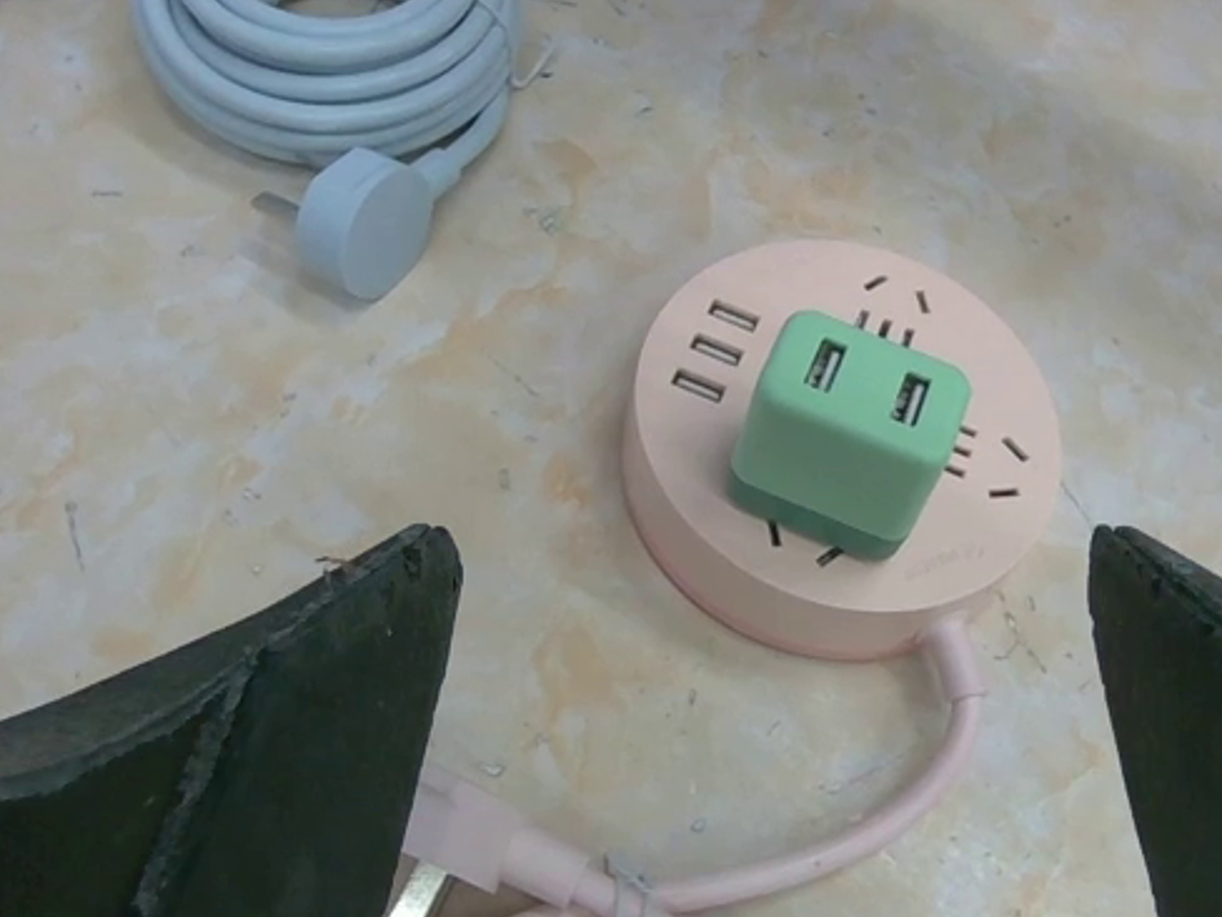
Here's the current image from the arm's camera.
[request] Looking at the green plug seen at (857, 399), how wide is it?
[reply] Looks like 3.9 centimetres.
